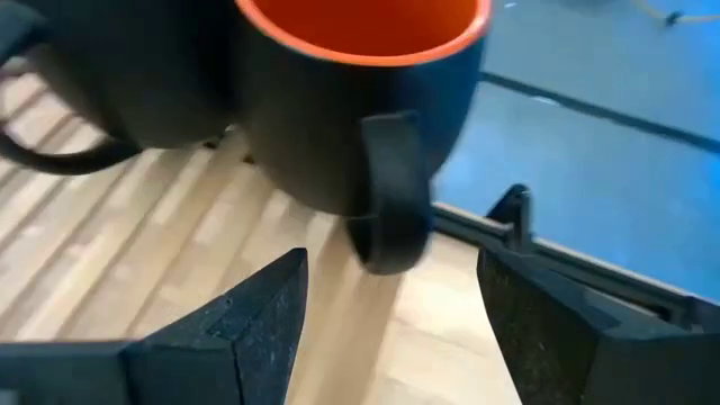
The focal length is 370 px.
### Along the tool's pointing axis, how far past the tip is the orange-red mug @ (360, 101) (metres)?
~0.020 m

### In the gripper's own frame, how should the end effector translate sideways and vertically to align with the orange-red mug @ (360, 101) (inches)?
left: 0.4 in / up: 1.8 in

